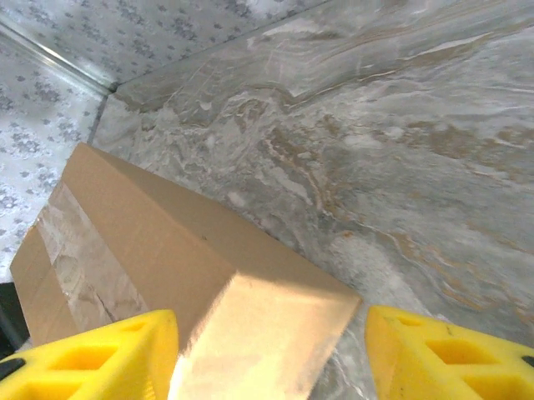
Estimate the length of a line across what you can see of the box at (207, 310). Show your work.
Real size: about 27.6 cm
Endpoints: (30, 230), (324, 363)
Size in the image = sqrt((324 - 30)^2 + (363 - 230)^2) = 323 px
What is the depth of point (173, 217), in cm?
18.1
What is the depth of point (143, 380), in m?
0.070
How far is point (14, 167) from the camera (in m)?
0.617
